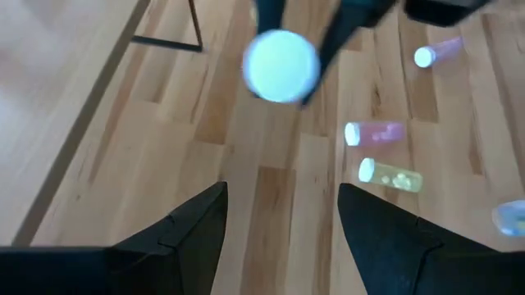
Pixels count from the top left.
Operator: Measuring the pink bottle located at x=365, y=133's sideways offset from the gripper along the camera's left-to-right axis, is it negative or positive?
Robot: positive
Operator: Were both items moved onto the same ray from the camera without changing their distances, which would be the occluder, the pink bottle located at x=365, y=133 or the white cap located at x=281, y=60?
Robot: the white cap
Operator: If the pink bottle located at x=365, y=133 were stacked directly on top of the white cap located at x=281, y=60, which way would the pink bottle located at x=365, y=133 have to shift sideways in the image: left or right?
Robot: left
